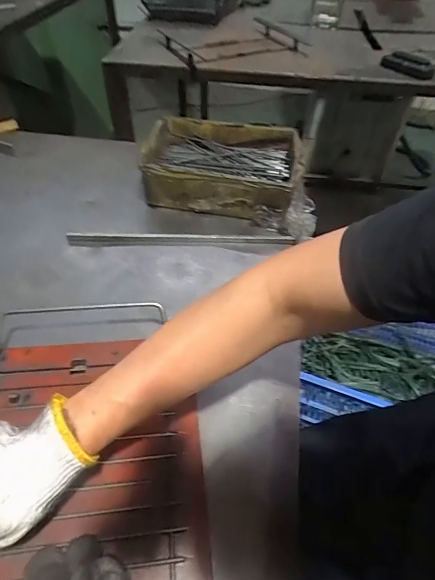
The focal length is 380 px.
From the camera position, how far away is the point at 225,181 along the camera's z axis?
0.557m

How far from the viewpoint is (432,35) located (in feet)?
3.361

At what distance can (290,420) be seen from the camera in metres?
0.401

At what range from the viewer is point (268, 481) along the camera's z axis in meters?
0.357

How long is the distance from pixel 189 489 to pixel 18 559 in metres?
0.141

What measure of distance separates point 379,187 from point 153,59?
110.1cm

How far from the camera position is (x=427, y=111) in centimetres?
204.4

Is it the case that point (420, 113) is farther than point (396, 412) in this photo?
Yes

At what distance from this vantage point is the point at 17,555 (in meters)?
0.300

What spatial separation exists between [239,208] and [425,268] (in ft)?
1.280

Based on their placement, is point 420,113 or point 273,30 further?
point 420,113

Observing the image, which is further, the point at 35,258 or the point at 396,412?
the point at 35,258

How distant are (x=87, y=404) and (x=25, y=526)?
0.298 ft

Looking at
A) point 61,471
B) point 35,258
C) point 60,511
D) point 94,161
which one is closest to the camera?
point 61,471

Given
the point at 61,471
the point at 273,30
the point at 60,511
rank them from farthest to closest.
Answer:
the point at 273,30 > the point at 60,511 > the point at 61,471

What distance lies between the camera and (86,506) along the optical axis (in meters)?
0.325

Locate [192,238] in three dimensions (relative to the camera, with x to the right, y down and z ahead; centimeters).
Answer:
(-3.7, -7.6, 56.0)

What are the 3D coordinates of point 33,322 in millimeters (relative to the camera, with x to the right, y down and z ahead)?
(-222, 40, 457)

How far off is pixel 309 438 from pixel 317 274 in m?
0.346

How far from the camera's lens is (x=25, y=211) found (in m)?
0.613

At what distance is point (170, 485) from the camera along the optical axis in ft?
1.110

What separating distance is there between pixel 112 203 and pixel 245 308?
16.43 inches

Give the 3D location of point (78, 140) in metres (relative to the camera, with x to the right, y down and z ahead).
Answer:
(-0.279, -0.300, 0.761)
